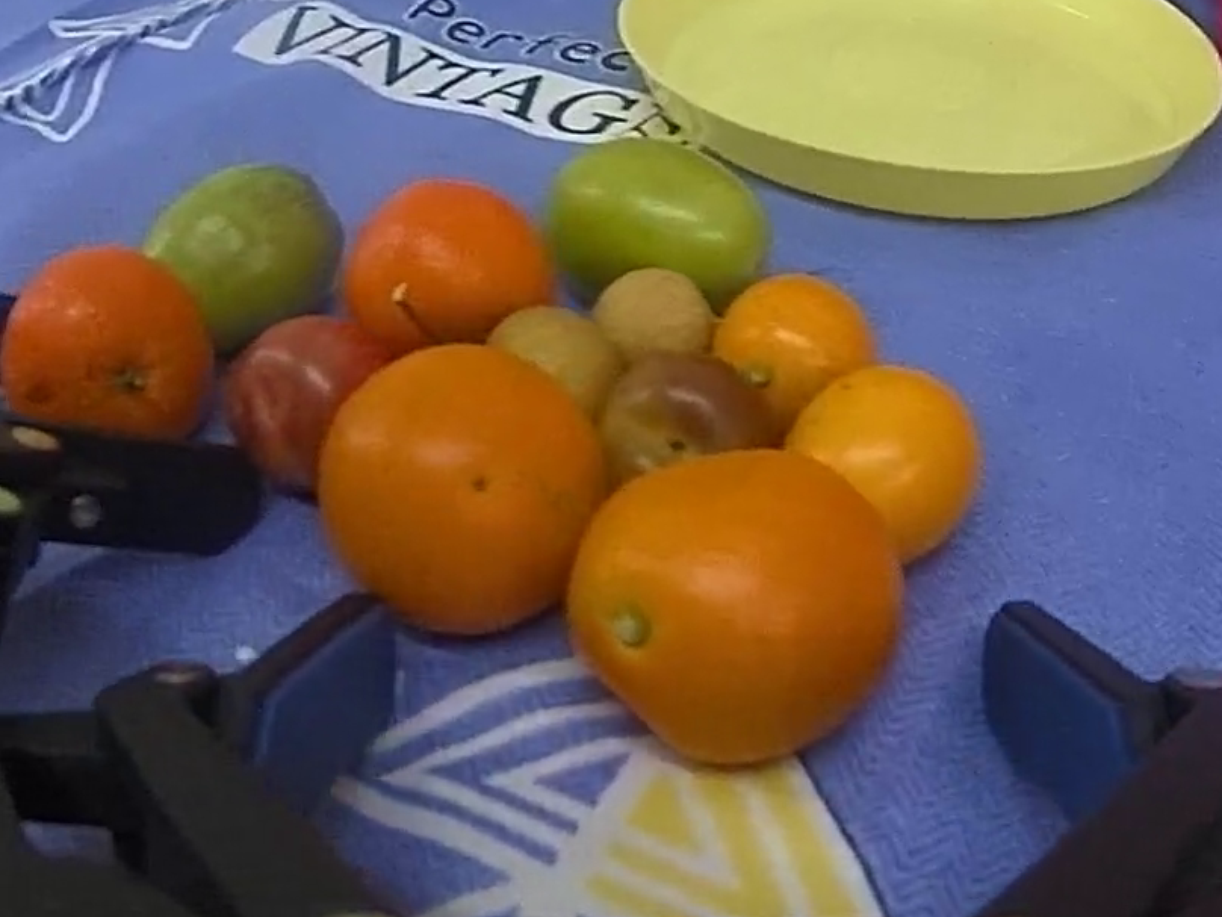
**If the hand sits mid-frame, which side of it, left or right, has less room to spare because of the yellow plate at pixel (911, 68)?**
right

**With depth measured from the camera, does `depth(the large orange at pixel (734, 587)) < depth(the green fruit at pixel (634, 205))` hold?**
yes

**Should the photographer's focus distance for the large orange at pixel (734, 587) be set farther or nearer compared with that for the green fruit at pixel (634, 205)?**
nearer

